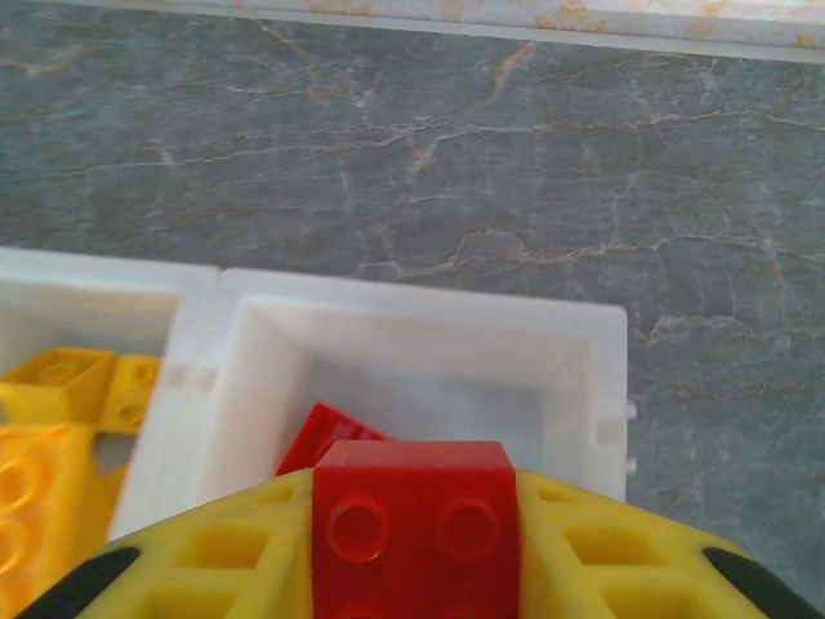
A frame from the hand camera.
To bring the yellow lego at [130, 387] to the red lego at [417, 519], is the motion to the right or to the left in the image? Right
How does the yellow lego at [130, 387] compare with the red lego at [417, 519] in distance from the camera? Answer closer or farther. Farther
